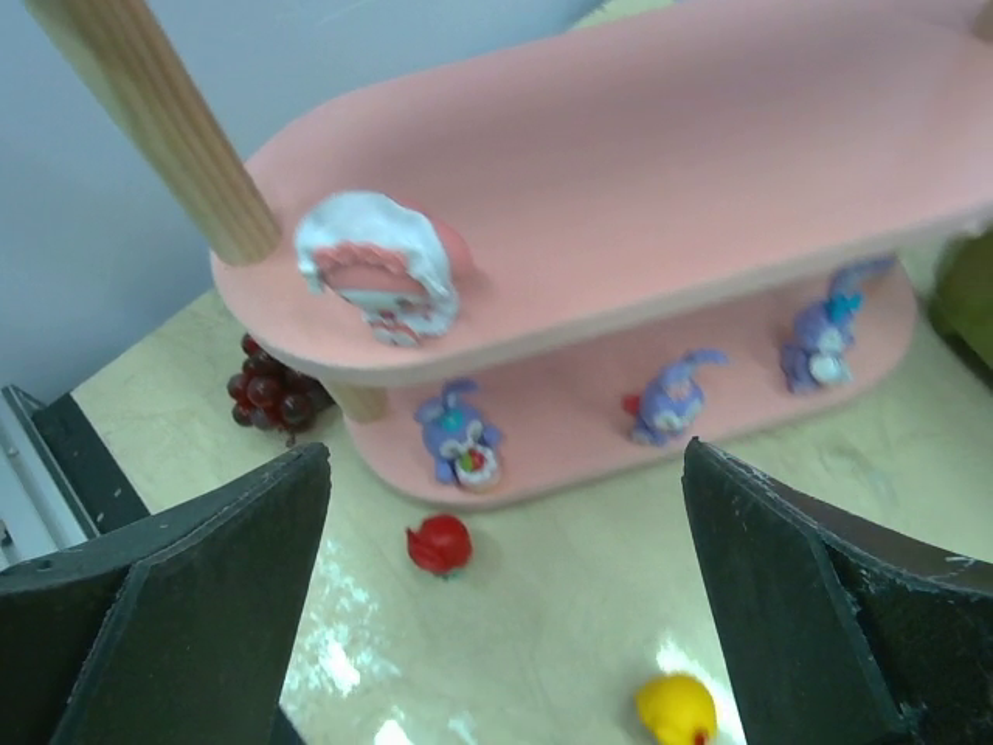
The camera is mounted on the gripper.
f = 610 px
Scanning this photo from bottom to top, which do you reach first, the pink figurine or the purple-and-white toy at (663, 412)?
the purple-and-white toy
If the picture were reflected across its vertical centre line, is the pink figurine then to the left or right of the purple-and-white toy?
right
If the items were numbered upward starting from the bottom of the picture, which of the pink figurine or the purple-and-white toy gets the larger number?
the pink figurine
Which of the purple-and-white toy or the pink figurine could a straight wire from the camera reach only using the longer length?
the purple-and-white toy
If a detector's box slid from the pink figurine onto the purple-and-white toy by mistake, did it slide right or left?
right
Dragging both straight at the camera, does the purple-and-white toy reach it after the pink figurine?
yes
